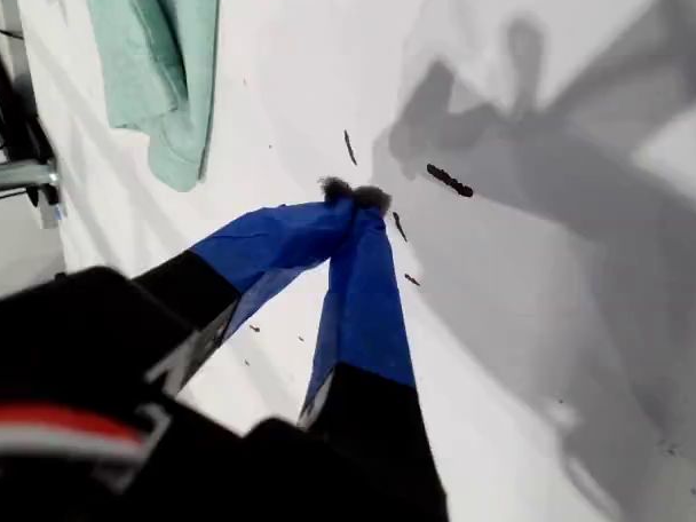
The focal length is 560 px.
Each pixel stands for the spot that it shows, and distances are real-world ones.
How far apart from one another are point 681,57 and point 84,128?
0.406 metres

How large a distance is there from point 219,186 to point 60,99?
247 millimetres

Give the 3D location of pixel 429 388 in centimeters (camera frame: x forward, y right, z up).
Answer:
(20.3, 2.9, -4.6)

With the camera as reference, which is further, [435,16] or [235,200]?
[235,200]

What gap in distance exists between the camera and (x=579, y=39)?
0.408 feet

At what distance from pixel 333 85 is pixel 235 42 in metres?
0.062

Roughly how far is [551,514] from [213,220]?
0.204m

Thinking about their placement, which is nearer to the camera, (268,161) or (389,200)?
(389,200)

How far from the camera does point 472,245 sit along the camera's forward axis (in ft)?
0.546

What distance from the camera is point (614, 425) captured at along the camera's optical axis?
0.150m

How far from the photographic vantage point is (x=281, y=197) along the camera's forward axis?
0.779 feet

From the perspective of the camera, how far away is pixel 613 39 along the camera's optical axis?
119 mm

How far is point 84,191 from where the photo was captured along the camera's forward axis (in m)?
0.472

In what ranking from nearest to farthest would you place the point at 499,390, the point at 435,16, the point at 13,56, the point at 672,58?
the point at 672,58
the point at 435,16
the point at 499,390
the point at 13,56

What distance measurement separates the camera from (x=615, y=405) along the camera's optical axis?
148mm

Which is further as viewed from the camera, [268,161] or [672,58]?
[268,161]

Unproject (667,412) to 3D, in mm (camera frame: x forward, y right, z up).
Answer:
(138, 77, -36)

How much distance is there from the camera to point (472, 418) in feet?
0.628

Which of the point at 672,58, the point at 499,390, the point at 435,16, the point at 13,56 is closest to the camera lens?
the point at 672,58

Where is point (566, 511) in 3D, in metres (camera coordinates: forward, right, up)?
(0.173, 0.066, -0.076)

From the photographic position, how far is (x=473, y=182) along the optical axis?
6.24 inches

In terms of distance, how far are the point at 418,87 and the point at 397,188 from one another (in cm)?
3.3

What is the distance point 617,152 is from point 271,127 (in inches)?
5.43
